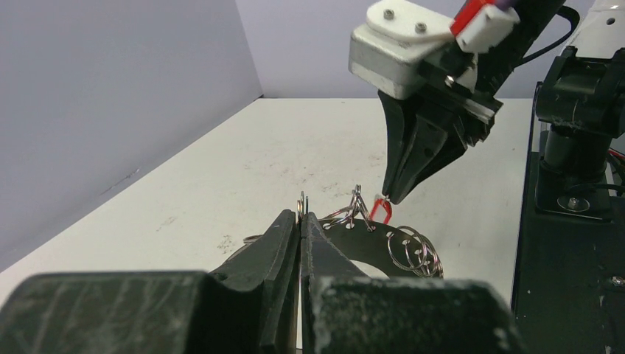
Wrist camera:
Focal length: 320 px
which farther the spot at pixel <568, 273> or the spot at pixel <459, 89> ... The spot at pixel <568, 273>
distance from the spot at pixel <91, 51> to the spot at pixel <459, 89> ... 0.697 meters
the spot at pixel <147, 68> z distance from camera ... 0.715 meters
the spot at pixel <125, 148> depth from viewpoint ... 0.706 meters
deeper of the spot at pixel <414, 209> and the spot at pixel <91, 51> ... The spot at pixel <91, 51>
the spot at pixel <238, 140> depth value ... 0.749 meters
